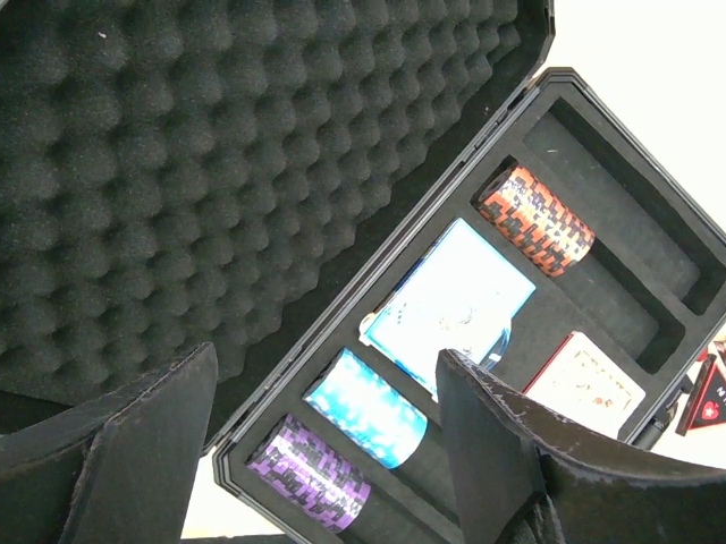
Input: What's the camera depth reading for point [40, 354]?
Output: 195 mm.
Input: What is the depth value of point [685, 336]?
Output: 333 mm.
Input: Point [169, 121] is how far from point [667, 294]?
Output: 321 mm.
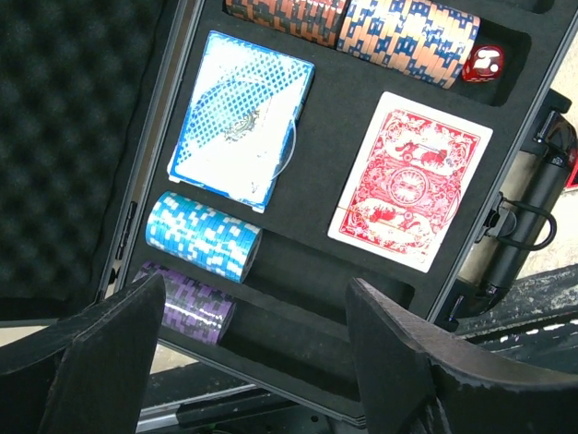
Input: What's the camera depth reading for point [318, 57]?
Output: 234 mm.
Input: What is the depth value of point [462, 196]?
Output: 233 mm.
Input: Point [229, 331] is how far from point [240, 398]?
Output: 89 mm.
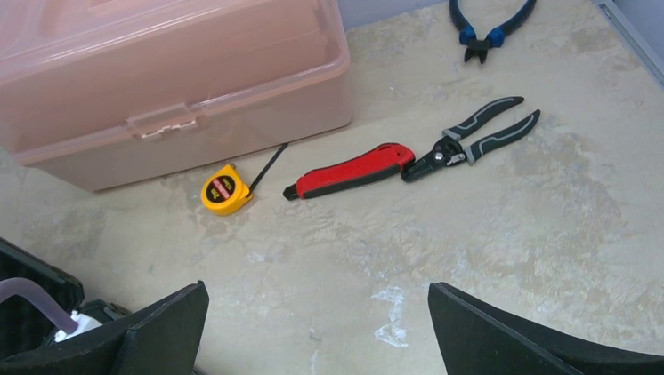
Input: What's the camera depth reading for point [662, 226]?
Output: 372 mm.
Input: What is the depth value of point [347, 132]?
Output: 507 mm.
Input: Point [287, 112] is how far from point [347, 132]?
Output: 91 mm.
